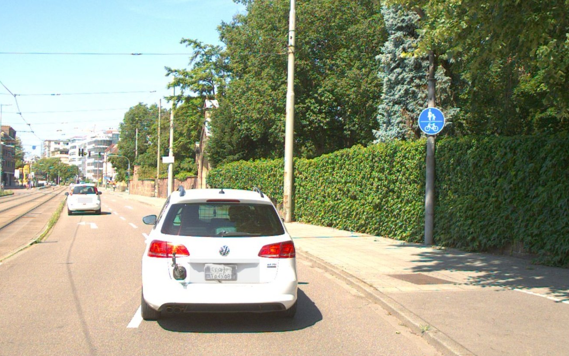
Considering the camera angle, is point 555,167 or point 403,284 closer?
point 403,284

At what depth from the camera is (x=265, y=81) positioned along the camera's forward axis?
128 ft

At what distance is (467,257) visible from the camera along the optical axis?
13.0 m

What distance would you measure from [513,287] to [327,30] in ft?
115

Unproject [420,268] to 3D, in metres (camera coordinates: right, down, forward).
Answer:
(2.28, 1.45, 11.78)

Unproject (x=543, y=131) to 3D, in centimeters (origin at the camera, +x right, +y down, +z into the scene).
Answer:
(481, -82, 1310)

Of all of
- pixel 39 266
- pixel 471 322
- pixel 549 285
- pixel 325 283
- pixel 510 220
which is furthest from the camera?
pixel 510 220

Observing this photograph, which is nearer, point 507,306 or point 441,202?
point 507,306

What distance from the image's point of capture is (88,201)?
3494 cm

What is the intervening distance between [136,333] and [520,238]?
358 inches

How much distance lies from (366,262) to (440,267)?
1339 mm

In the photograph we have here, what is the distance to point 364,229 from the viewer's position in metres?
19.8

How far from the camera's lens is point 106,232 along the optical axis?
20.6 metres

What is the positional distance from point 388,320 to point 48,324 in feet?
12.3

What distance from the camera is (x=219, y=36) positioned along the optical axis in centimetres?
4936

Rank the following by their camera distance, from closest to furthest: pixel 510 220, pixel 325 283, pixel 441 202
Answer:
pixel 325 283
pixel 510 220
pixel 441 202

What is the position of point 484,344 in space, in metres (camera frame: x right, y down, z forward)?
(1.81, 1.44, 6.40)

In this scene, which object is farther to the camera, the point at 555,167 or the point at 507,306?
the point at 555,167

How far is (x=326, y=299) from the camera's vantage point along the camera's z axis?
9119mm

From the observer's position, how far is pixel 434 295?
29.7 feet

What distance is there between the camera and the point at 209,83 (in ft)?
159

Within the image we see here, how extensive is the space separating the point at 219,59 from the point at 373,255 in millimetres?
38071

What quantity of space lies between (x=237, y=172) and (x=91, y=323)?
92.0ft
